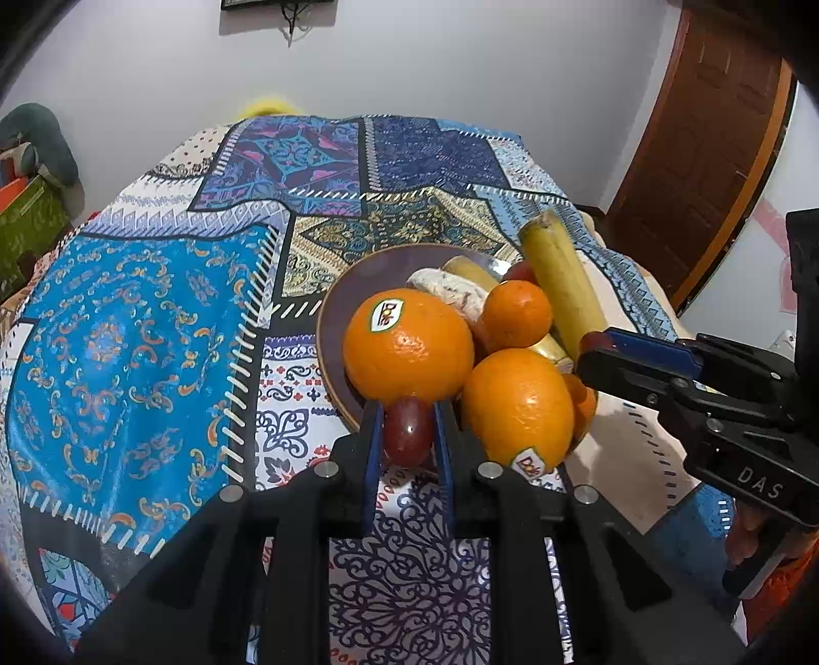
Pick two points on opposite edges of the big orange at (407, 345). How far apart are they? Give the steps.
Real size ~ 6.3 cm
Opposite edges: (342, 350), (472, 342)
Size in pixels = sqrt((472 - 342)**2 + (350 - 342)**2) = 130 px
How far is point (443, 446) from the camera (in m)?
0.091
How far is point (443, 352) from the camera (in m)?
0.142
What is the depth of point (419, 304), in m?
0.149
